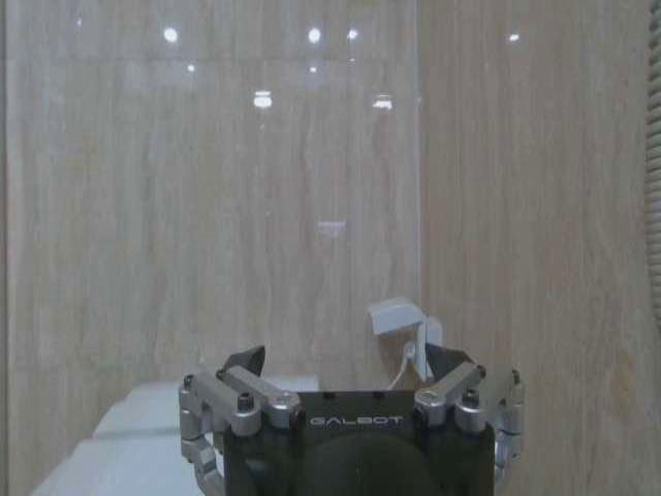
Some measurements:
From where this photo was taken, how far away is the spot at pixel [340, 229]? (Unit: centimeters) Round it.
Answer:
80 cm
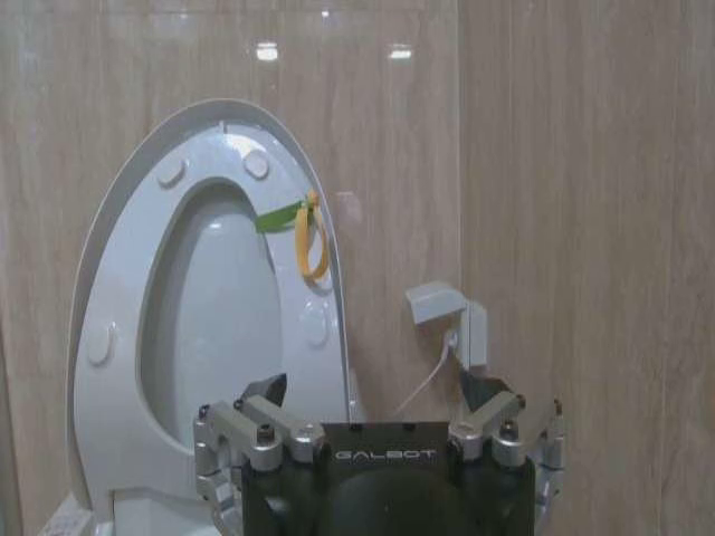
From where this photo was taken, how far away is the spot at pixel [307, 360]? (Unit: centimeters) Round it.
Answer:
49 cm
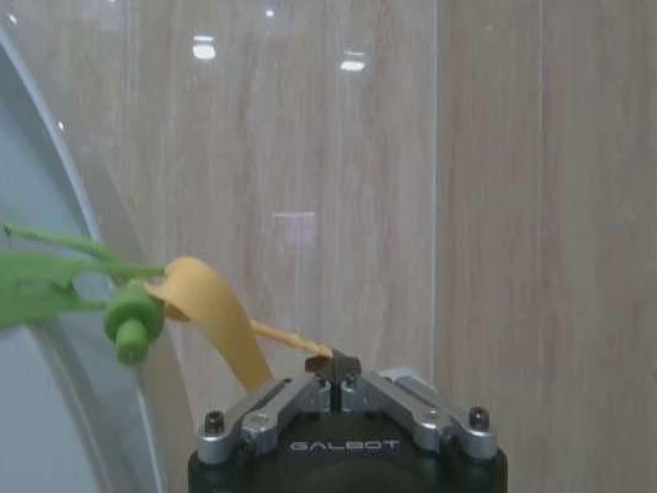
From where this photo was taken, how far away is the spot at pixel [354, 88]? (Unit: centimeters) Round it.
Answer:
63 cm
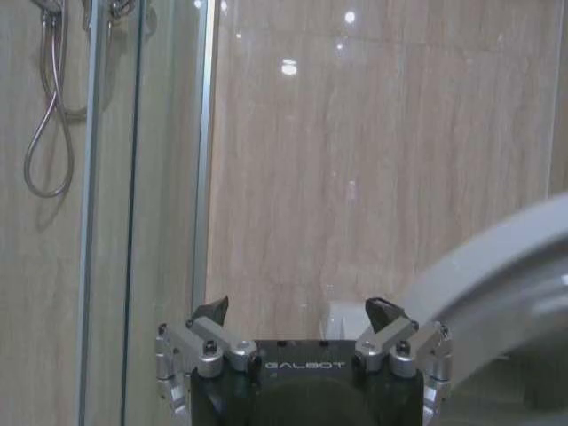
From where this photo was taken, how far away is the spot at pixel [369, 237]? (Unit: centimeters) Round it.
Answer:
89 cm
